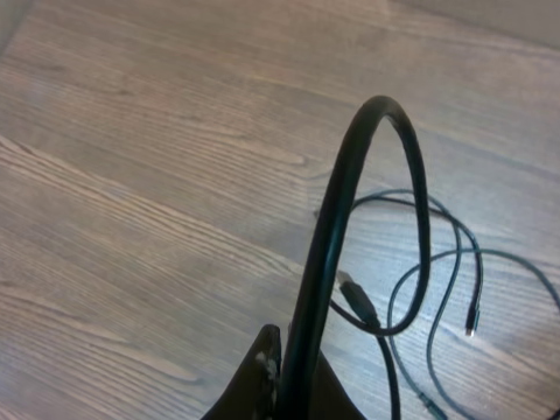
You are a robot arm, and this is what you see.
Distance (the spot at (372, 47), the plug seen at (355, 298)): 323 millimeters
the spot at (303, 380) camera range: 66 millimeters
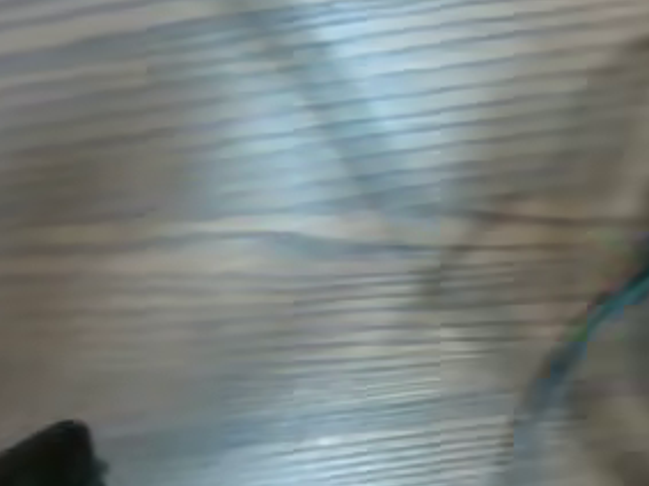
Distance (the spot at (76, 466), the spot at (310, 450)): 192 millimeters
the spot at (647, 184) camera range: 286 millimeters
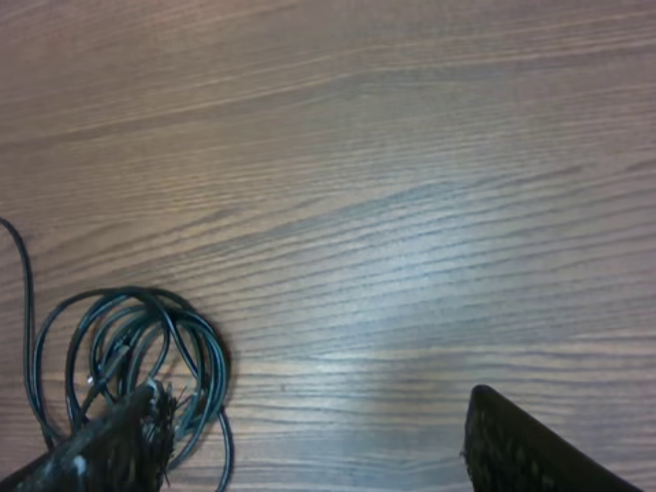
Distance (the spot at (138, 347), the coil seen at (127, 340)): 10 millimeters
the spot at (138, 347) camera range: 346 millimeters
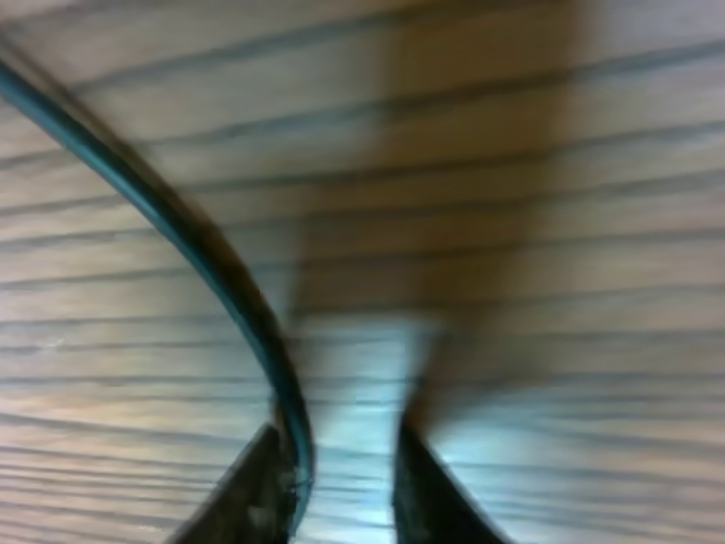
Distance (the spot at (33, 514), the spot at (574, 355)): 135 millimeters
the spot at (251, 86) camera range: 67 millimeters
